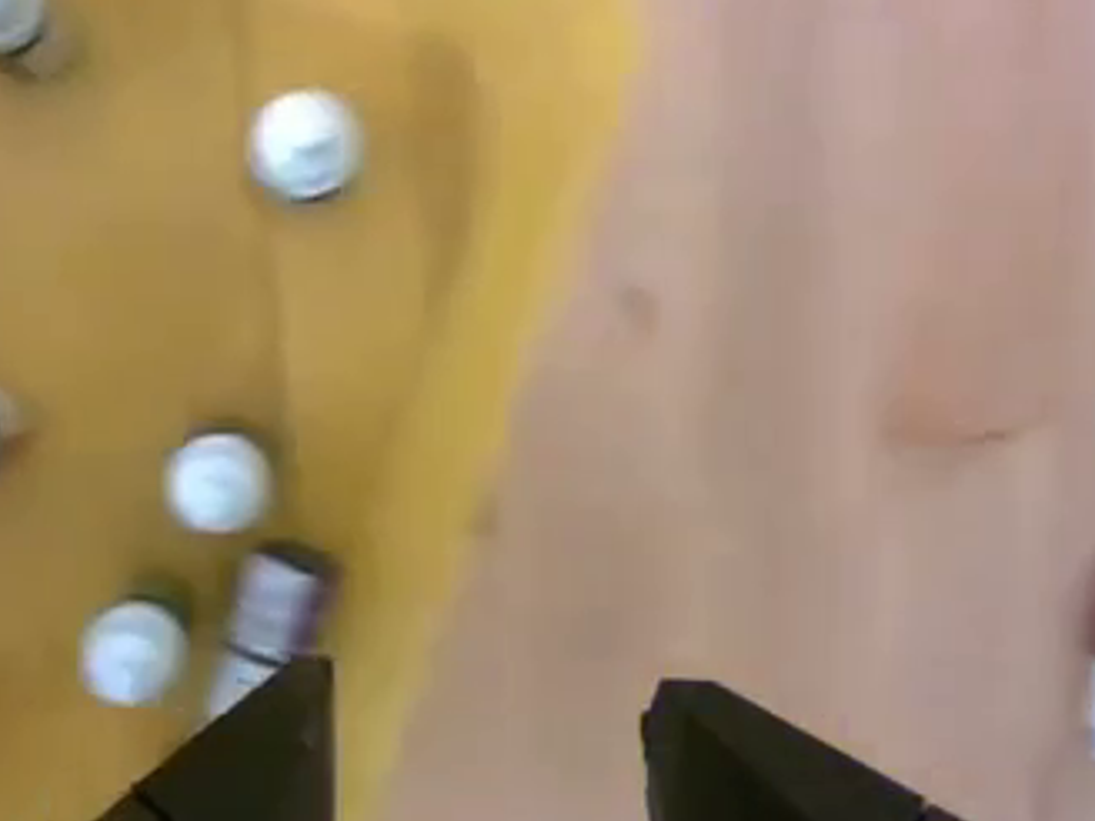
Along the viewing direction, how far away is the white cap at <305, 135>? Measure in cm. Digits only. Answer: 18.2
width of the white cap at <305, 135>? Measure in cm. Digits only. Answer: 1.9
